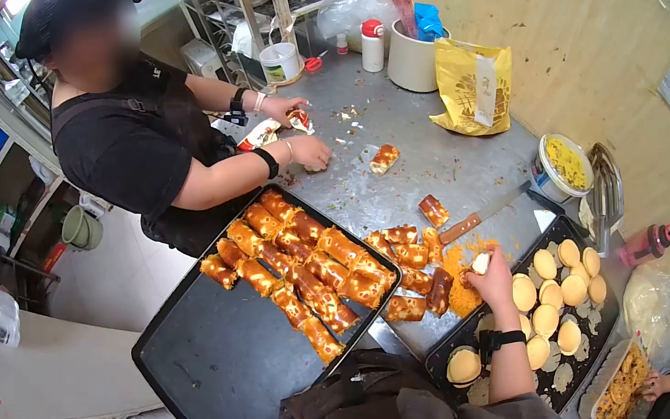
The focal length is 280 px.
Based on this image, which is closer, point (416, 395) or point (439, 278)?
point (416, 395)

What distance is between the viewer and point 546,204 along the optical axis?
0.66 meters

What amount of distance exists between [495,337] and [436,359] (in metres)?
0.15

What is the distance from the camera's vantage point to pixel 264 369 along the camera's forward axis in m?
0.51

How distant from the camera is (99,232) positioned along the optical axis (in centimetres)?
153.4

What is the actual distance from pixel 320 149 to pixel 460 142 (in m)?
0.41

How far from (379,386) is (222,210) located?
20.89 inches

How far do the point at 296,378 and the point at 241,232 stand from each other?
1.135ft

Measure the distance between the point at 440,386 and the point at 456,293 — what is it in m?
0.20

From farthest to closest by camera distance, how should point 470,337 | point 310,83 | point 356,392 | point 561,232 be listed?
point 310,83 → point 561,232 → point 470,337 → point 356,392

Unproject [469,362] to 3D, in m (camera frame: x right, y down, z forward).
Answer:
(0.282, 0.306, 0.469)

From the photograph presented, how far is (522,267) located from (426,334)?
295 mm

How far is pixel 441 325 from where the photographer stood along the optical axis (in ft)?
1.81

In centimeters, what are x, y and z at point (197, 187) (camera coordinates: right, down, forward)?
(-25.6, -4.7, 48.2)

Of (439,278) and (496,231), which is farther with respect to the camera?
(496,231)

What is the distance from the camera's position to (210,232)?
2.235 ft

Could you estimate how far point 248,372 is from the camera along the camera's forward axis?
50.4 centimetres

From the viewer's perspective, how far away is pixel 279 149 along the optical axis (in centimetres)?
60.4

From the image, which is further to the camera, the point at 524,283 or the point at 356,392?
the point at 524,283

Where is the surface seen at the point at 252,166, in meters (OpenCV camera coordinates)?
(-0.166, -0.090, 0.552)

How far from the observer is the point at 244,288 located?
23.41 inches

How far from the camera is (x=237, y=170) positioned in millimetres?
531

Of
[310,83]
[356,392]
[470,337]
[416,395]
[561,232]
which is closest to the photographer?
[416,395]
